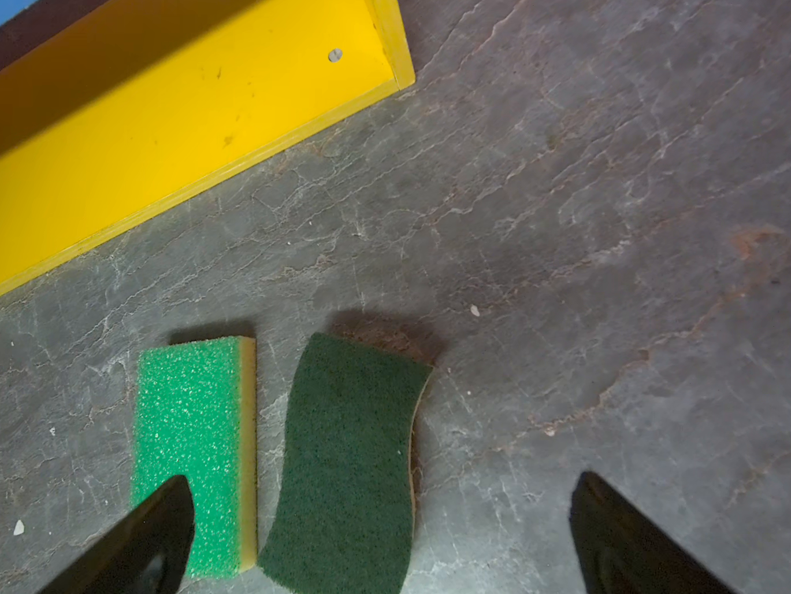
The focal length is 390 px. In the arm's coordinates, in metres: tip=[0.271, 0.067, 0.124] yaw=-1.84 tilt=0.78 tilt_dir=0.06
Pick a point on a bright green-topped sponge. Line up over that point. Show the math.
Bright green-topped sponge: pixel (188, 421)
Where the gripper would land: (438, 442)
Error right in the image ≈ -0.136 m
Error up in the image ≈ 0.009 m
Image right, in the arm's axes = (cos(yaw), sin(yaw)) = (cos(-1.84), sin(-1.84)) = (-0.266, -0.964)
Image up, in the arm's axes = (-sin(yaw), cos(yaw)) = (0.964, -0.266)
Move = error right × image right + error up × image up = -0.136 × (-0.266, -0.964) + 0.009 × (0.964, -0.266) = (0.045, 0.129) m
Target = tip + move = (0.271, 0.067) + (0.045, 0.129) = (0.316, 0.196) m
Distance to move = √(0.045² + 0.129²) = 0.137 m
Already lined up (within 0.02 m)? 0.137 ≥ 0.02, so no
